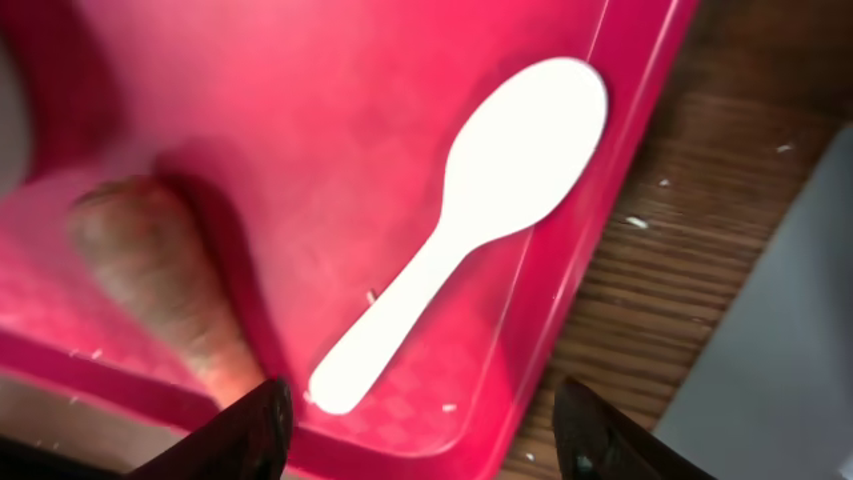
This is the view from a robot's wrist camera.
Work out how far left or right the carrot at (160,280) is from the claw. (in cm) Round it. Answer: 9 cm left
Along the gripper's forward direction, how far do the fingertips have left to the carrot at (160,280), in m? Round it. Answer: about 0.05 m
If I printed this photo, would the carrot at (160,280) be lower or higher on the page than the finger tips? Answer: higher
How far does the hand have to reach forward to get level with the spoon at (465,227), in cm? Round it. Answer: about 5 cm
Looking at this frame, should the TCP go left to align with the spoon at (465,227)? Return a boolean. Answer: false
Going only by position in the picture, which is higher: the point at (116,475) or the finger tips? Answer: the finger tips
